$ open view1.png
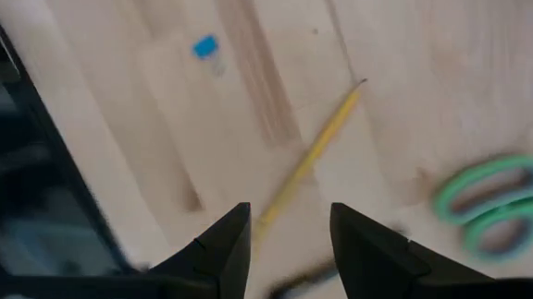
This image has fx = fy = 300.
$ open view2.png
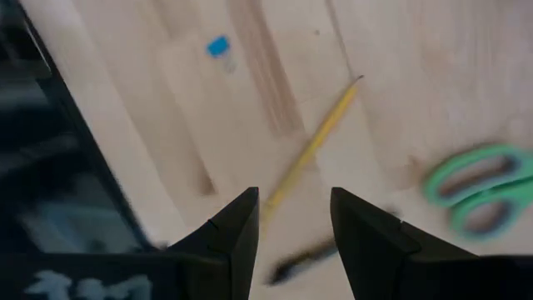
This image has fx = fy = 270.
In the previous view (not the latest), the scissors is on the right.
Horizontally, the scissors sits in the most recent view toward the right.
